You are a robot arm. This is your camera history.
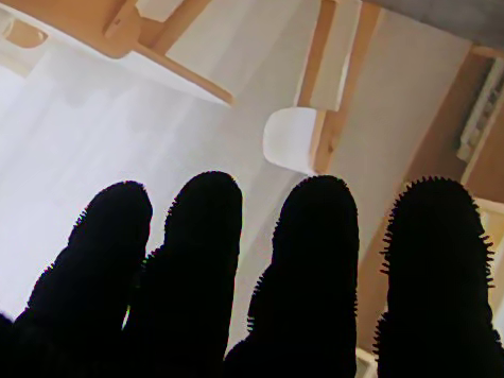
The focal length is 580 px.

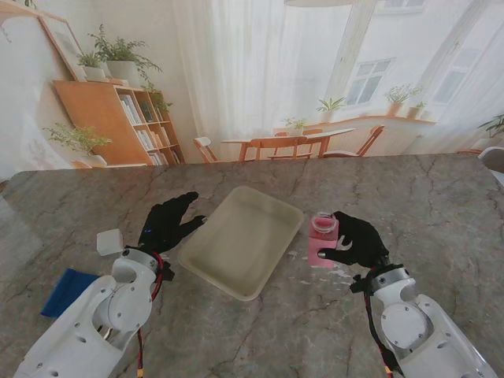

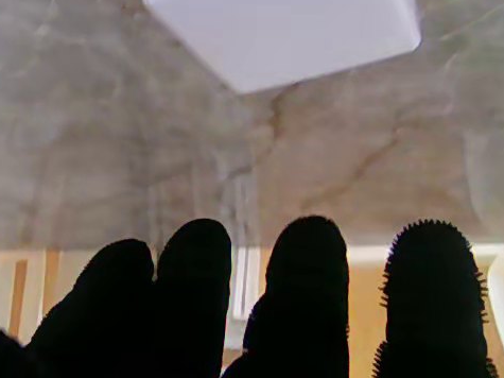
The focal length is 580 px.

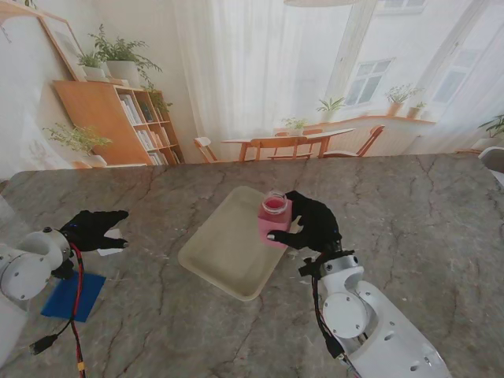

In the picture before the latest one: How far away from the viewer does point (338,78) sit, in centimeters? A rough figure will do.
24 cm.
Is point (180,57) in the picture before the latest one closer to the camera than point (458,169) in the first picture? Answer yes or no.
Yes.
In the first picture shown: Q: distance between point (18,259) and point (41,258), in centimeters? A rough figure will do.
2 cm.
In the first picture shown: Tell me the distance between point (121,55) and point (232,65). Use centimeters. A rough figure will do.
9 cm.
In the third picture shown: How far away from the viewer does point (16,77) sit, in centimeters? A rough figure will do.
23 cm.
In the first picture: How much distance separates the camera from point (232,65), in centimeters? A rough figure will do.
44 cm.
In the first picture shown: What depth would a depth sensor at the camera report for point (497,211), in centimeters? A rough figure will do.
41 cm.
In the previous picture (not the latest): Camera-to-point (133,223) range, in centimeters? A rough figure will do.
42 cm.
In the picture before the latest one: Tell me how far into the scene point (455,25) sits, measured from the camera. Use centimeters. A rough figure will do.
21 cm.
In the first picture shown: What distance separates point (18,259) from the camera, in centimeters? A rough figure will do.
41 cm.
